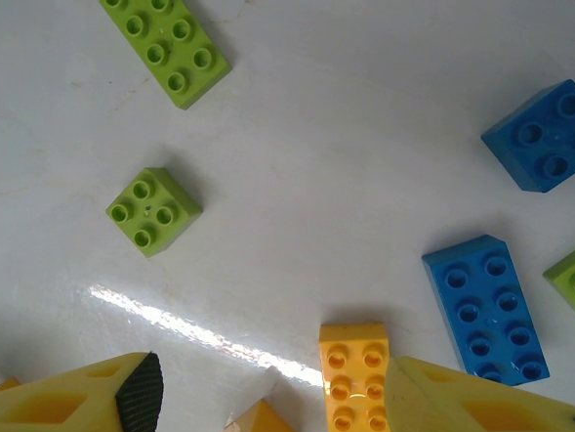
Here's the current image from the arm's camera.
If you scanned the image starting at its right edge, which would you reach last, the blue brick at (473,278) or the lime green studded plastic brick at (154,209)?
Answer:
the lime green studded plastic brick
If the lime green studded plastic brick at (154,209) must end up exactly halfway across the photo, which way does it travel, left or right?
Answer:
right
